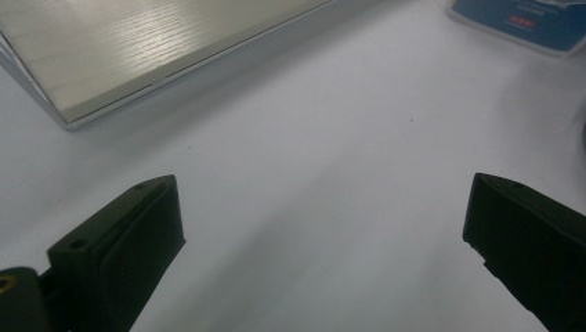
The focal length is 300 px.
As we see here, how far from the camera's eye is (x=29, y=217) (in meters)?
0.143

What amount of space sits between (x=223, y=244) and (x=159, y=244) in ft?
0.232

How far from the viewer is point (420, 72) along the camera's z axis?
22.4 centimetres

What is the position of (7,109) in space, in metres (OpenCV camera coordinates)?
(-0.162, -0.032, 0.169)

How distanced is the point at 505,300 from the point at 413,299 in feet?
0.156

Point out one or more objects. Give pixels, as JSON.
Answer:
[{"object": "wire rack", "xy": [137, 47]}]

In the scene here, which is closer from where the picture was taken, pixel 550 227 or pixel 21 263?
pixel 550 227

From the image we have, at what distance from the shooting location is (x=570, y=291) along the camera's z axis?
0.206ft

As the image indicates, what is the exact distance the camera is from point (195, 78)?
19.8 centimetres

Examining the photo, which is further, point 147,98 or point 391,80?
point 391,80

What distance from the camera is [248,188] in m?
0.162

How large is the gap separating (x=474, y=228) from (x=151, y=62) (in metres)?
0.188

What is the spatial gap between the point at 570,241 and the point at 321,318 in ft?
0.331

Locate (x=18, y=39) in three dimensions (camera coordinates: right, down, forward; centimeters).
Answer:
(-16.7, -7.7, 18.2)

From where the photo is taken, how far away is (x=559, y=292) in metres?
0.065

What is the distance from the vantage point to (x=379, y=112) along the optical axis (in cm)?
19.9

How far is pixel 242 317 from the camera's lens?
0.132m

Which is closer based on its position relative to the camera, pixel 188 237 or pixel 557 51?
pixel 188 237
